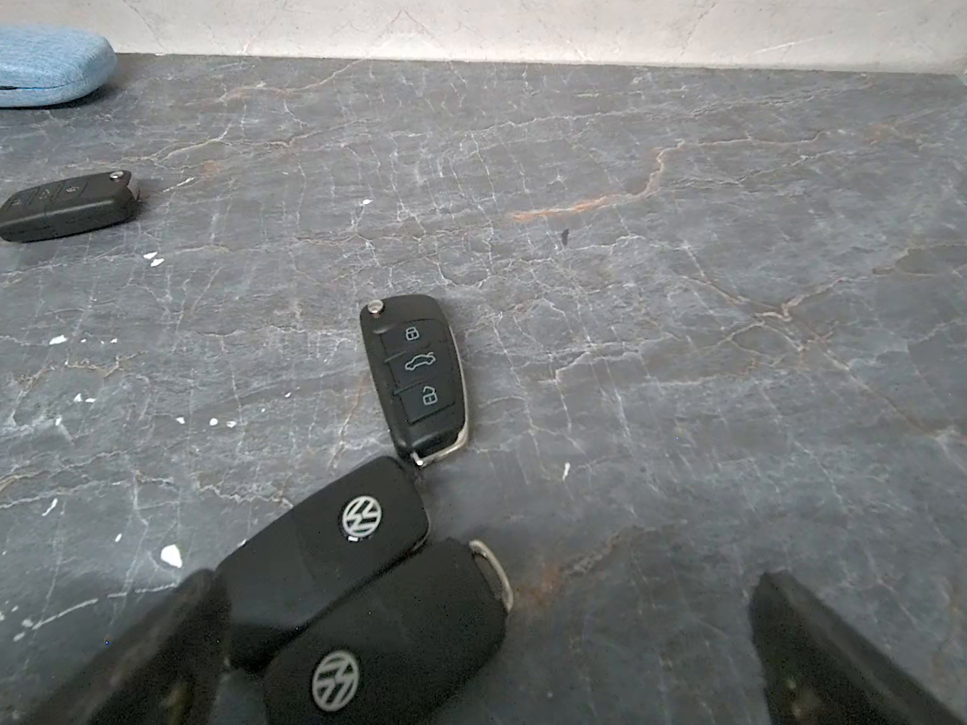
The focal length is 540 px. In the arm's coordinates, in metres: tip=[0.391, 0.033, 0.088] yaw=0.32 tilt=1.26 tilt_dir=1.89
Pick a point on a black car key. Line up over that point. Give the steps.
Black car key: at (401, 644)
Going straight down, the gripper lands at: (505, 698)
Offset right in the image ≈ -0.028 m
Offset up in the image ≈ 0.009 m
Image right, in the arm's axes = (cos(yaw), sin(yaw)) = (cos(0.32), sin(0.32)) = (0.949, 0.315)
Image up, in the arm's axes = (-sin(yaw), cos(yaw)) = (-0.315, 0.949)
Move = offset right × image right + offset up × image up = -0.028 × (0.949, 0.315) + 0.009 × (-0.315, 0.949) = (-0.029, 0.000) m
New position = tip + move = (0.391, 0.033) + (-0.029, 0.000) = (0.362, 0.033) m
Distance to move = √((-0.029)² + 0.000²) = 0.029 m
Lined up before the move (within 0.02 m)? 0.029 ≥ 0.02, so no
